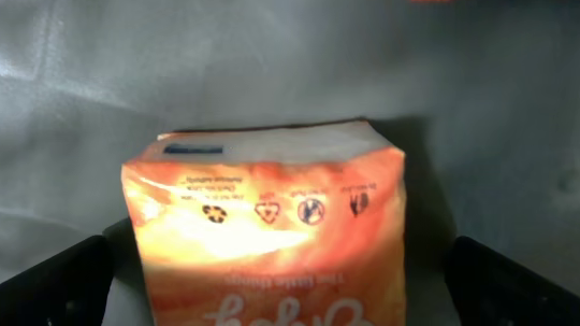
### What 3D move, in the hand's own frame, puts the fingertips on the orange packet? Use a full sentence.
In the end effector's own frame, reaching the orange packet takes a move of 1 mm to the left, 25 mm up and 19 mm back.

